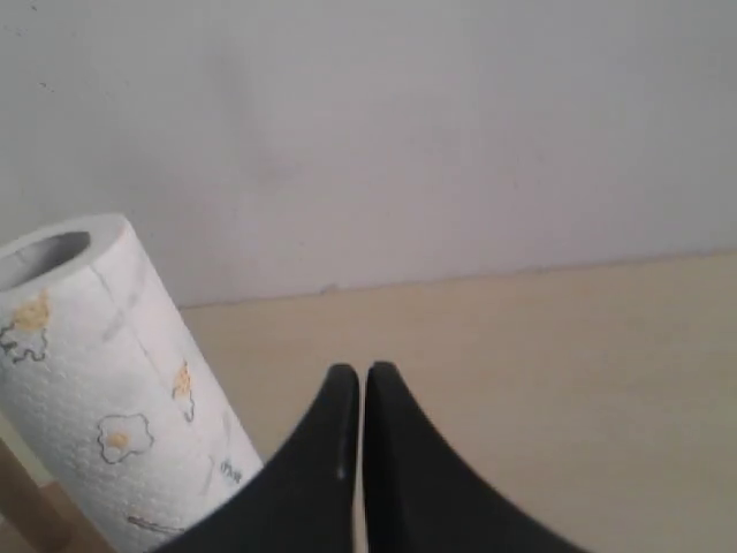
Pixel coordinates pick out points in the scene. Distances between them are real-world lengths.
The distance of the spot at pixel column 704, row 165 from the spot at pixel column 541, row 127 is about 13.8cm.
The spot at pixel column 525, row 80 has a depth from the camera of 47.4cm.
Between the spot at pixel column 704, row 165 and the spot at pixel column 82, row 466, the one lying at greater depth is the spot at pixel column 704, row 165.
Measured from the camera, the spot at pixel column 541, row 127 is 49.2cm away.
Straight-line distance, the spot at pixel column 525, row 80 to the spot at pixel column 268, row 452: 36.8cm.
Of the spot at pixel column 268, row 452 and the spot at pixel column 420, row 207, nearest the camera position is the spot at pixel column 268, row 452.
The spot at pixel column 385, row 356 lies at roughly 51.9cm from the camera.
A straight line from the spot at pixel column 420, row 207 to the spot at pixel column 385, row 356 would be 14.8cm long.
